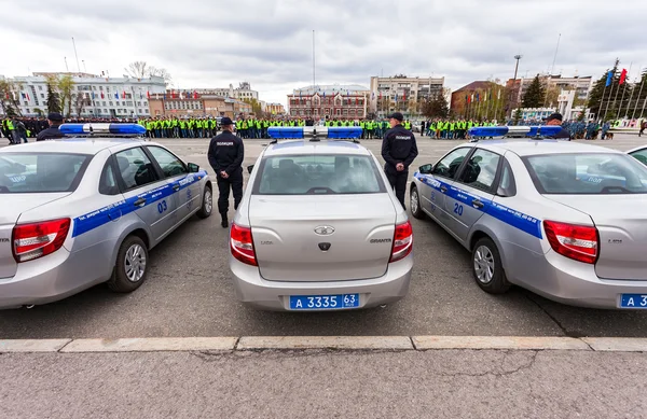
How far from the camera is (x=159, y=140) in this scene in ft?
84.2

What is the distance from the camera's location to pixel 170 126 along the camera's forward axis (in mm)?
27828

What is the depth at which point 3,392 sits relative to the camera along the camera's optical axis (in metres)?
2.24

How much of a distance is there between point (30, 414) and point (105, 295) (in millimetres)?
1579

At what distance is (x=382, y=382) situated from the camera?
2.34m

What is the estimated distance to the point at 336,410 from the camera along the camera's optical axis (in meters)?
2.10

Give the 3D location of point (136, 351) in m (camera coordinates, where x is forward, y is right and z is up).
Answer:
(2.66, -1.53, -1.16)

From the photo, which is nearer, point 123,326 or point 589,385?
point 589,385

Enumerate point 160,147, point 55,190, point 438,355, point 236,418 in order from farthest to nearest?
1. point 160,147
2. point 55,190
3. point 438,355
4. point 236,418

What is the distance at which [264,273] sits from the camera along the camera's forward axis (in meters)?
2.61

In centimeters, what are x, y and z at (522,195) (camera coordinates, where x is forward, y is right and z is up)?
(322, 197, 14)

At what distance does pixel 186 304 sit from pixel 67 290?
1010 mm

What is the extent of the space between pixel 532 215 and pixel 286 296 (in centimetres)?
229

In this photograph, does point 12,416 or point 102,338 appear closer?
point 12,416

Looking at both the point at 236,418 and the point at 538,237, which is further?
the point at 538,237

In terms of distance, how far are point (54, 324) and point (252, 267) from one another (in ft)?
6.82

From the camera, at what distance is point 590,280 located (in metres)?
2.61

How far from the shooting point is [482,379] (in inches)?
92.9

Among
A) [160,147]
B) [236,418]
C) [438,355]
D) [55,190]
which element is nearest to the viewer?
[236,418]

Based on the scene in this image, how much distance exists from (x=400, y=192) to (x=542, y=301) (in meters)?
3.19

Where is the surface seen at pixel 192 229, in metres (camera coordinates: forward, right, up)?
(5.66, -2.28, -0.36)

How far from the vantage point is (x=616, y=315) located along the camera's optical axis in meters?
3.16

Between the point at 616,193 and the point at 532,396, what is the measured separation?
6.92 feet
